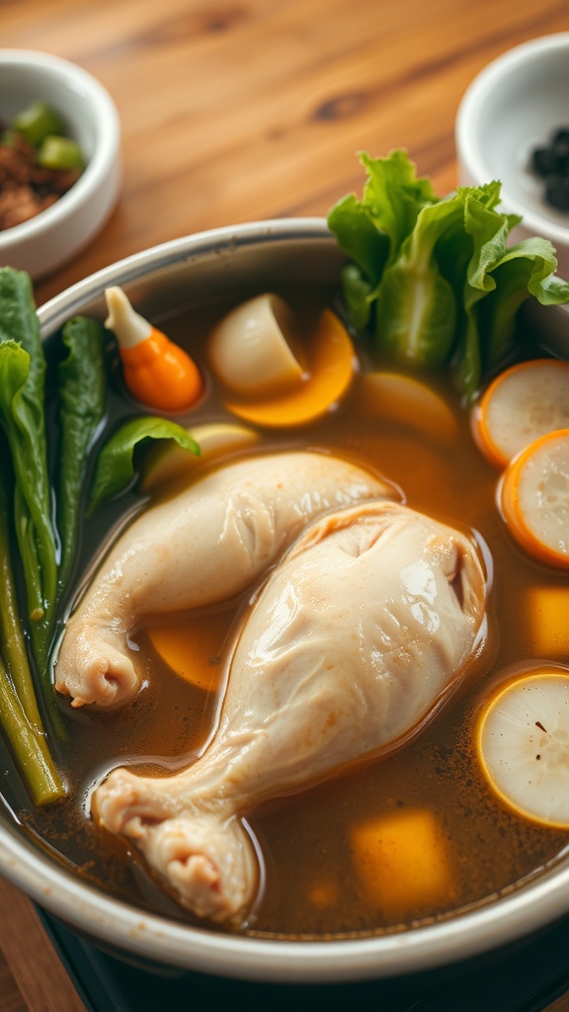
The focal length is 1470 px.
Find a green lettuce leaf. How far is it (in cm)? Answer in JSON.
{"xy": [123, 455], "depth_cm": 47.3}
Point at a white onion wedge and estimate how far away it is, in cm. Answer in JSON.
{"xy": [256, 348], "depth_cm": 50.2}
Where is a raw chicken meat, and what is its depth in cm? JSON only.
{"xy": [309, 692], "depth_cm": 41.6}
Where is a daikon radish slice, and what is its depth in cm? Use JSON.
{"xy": [407, 404], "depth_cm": 50.3}
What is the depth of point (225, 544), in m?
0.455
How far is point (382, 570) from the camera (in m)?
0.434
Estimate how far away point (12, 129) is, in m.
0.599
